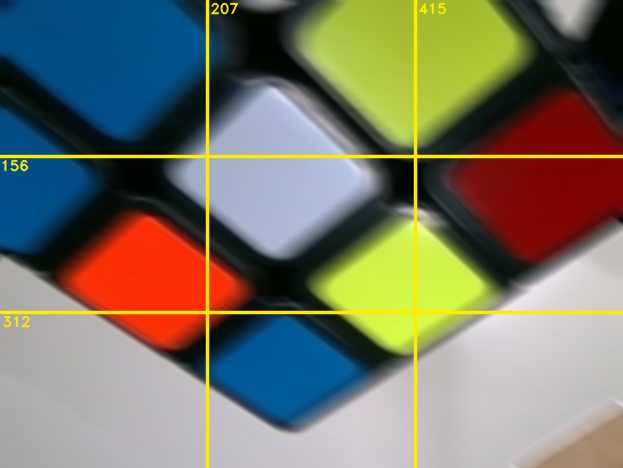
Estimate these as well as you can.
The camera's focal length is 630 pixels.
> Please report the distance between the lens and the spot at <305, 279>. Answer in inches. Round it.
3
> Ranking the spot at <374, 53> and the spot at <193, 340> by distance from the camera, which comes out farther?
spot at <193, 340>
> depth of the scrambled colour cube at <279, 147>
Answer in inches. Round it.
3
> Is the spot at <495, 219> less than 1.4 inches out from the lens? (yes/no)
No.
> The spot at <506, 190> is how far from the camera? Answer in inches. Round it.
3
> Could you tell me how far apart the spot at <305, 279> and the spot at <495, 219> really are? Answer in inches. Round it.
1
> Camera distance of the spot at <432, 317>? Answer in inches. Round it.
3
